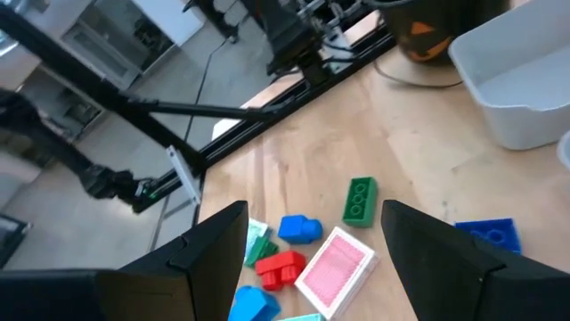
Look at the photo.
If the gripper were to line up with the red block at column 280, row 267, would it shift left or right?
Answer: left
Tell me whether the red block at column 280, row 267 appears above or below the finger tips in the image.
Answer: Below.
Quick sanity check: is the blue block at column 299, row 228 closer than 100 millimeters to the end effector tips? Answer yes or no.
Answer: No.
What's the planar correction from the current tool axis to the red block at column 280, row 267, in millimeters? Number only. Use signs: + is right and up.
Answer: [-19, -207]
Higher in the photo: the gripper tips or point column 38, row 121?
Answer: Point column 38, row 121.
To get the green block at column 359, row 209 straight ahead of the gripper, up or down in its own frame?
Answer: down
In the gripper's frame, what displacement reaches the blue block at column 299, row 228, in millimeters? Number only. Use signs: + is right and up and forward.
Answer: [7, -166, 239]
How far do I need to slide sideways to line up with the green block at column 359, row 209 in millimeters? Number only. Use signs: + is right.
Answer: 82
